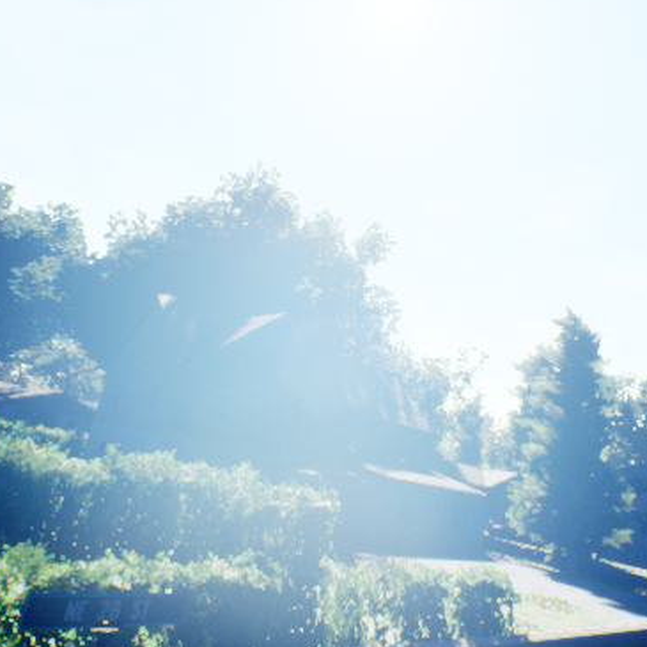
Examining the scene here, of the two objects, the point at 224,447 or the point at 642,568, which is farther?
the point at 642,568

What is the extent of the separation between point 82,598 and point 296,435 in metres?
31.0

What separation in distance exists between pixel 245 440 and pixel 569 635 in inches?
794

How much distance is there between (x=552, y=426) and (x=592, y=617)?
56.8 ft

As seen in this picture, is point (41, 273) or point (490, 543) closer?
point (490, 543)

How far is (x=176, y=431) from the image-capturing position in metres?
27.9

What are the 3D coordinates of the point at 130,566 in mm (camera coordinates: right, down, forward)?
(-2451, 3078, 7605)

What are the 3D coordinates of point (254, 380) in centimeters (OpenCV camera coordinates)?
(-376, 305, 3191)

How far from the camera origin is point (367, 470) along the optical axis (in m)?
31.6

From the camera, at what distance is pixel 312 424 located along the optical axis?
3443 cm

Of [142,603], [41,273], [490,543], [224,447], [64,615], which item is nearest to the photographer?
[64,615]

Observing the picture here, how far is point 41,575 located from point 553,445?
3443 cm

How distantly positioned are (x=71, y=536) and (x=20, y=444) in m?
7.51

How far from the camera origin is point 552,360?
37.8 m

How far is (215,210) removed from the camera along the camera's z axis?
57831 millimetres

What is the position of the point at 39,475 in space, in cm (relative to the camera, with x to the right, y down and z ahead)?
(-827, 440, 1735)

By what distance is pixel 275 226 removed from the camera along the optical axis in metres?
50.6

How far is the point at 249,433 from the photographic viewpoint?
31517 millimetres

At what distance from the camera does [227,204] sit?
52789 millimetres

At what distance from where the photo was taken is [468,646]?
1073 cm

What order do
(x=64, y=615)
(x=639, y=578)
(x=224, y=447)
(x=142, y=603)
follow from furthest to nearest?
(x=639, y=578) → (x=224, y=447) → (x=142, y=603) → (x=64, y=615)

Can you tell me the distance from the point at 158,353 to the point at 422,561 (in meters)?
17.5

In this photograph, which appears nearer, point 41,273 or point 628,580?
point 628,580
